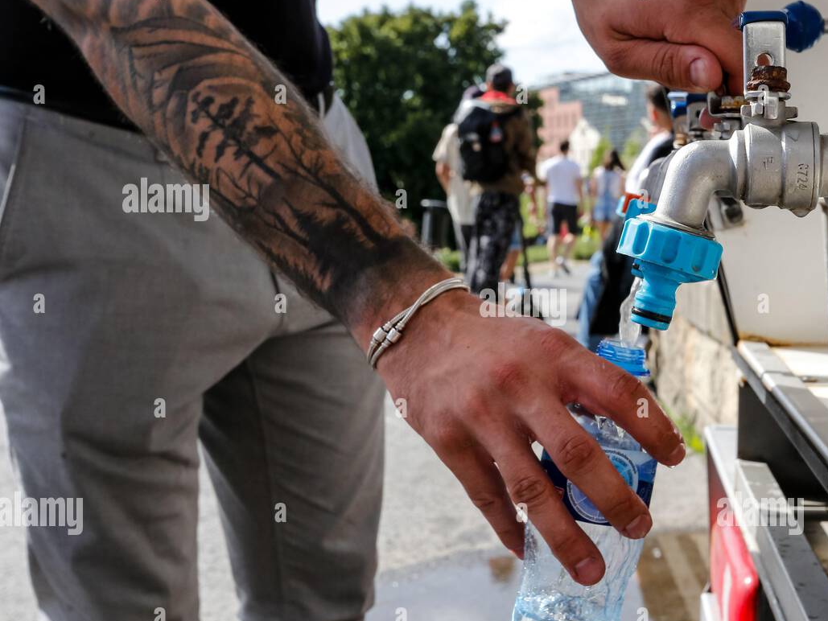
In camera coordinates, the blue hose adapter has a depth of 77.5 cm.
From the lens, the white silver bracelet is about 78.9 cm away.
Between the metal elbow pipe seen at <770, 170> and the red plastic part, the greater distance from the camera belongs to the red plastic part.
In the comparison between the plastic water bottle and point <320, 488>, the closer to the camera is the plastic water bottle.
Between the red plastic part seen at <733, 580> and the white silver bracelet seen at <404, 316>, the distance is 55.1 cm.
